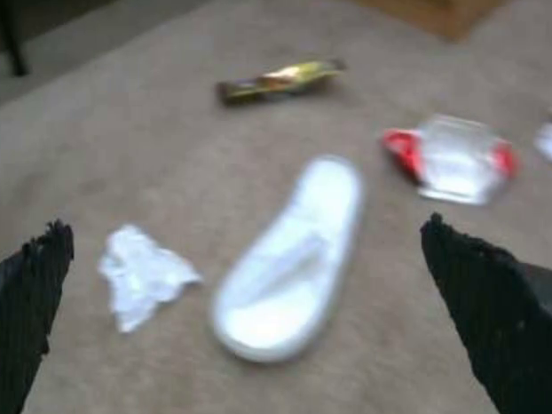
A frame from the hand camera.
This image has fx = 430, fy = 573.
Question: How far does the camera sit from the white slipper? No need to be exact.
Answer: From the lens, the white slipper is about 458 mm away.

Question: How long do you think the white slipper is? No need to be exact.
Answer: The length of the white slipper is about 248 mm.

